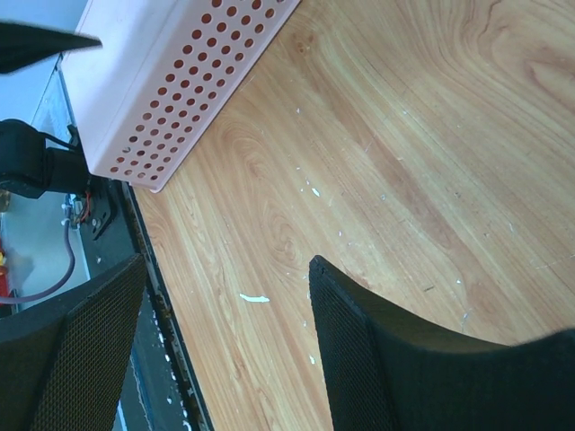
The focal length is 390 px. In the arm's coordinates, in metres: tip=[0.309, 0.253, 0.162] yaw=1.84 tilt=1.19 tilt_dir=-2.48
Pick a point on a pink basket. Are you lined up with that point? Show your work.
Pink basket: pixel (151, 85)
Where the gripper would land if it went straight down: (384, 269)
Offset right in the image ≈ -0.165 m
Offset up in the image ≈ 0.159 m
Image right, in the arm's axes = (cos(yaw), sin(yaw)) = (cos(1.84), sin(1.84)) = (-0.266, 0.964)
Image up, in the arm's axes = (-sin(yaw), cos(yaw)) = (-0.964, -0.266)
Move = offset right · image right + offset up · image up = -0.165 · (-0.266, 0.964) + 0.159 · (-0.964, -0.266) = (-0.109, -0.201) m
Target = tip + move = (0.309, 0.253) + (-0.109, -0.201) = (0.200, 0.052) m
Length of the move = √((-0.109)² + (-0.201)²) = 0.229 m
Lined up (within 0.02 m)? 0.229 ≥ 0.02, so no
